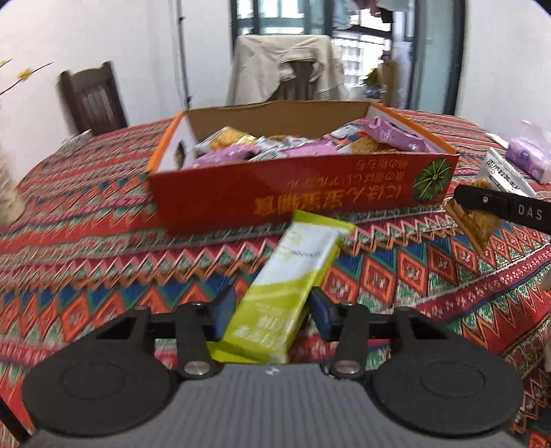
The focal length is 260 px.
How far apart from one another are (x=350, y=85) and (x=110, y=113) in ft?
11.724

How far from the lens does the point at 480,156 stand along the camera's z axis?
415 mm

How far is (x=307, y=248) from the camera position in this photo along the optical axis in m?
0.188

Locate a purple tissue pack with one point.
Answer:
(527, 155)

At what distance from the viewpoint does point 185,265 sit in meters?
0.206

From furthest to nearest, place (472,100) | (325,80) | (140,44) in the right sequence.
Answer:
(472,100) > (140,44) > (325,80)

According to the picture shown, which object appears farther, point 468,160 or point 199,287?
point 468,160

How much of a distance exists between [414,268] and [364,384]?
0.568ft

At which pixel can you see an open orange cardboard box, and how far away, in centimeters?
(303, 193), 22.5 centimeters

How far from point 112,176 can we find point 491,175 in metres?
0.478

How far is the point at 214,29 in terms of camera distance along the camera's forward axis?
4.379ft

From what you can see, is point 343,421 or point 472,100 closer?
point 343,421

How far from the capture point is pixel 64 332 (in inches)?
5.72

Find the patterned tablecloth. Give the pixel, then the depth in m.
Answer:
(103, 241), 0.228 m

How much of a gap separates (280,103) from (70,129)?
2.314 feet

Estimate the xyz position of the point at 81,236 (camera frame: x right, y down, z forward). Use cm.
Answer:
(-22.0, 0.8, 23.5)

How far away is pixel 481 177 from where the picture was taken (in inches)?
6.68

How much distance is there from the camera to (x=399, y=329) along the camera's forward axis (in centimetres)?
7.6

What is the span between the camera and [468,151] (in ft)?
1.408

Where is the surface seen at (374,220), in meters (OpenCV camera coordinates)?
(0.103, -0.010, 0.249)
